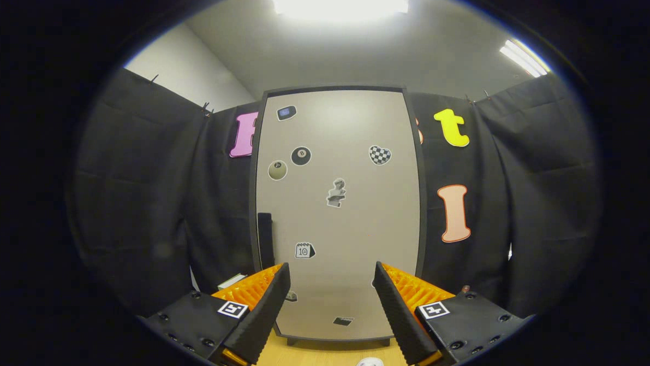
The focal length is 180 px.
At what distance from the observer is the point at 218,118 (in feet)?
2.67

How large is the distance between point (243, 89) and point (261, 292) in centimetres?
272.1

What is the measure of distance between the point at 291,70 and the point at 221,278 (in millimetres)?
2443

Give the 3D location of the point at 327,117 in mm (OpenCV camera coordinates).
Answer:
(4, -163, 367)

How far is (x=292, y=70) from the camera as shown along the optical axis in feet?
5.96

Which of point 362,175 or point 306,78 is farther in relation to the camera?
point 306,78

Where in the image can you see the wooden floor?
(306, 360)

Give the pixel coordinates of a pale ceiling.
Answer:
[365,51]

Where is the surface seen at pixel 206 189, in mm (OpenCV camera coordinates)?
(-561, 25, 713)

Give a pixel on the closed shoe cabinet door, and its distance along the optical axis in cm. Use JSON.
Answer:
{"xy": [339, 210], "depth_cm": 33.3}

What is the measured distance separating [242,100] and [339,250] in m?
2.42

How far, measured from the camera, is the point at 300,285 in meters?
0.31

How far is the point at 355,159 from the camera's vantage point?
347 mm

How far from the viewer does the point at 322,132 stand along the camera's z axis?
0.36 metres

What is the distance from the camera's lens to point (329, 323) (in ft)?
0.94

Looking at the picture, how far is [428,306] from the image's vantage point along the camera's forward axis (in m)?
0.06

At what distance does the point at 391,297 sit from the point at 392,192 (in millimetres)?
267

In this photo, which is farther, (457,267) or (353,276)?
(457,267)

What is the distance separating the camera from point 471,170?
630 millimetres

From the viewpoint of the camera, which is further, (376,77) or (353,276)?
(376,77)
